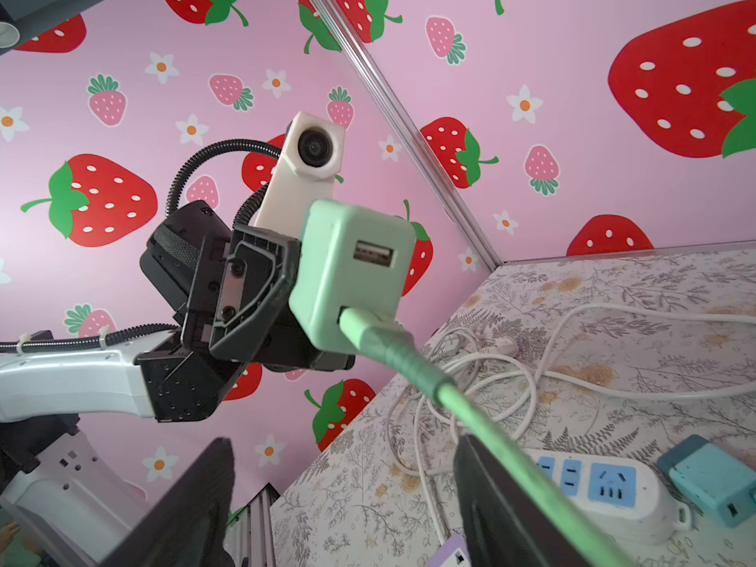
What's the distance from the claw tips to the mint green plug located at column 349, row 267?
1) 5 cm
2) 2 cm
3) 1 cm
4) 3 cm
1)
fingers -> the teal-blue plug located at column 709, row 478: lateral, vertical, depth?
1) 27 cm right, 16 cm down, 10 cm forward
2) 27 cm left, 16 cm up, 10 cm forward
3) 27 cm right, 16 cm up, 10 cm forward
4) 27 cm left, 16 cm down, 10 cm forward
1)
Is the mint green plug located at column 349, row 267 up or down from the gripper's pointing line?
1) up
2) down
1)
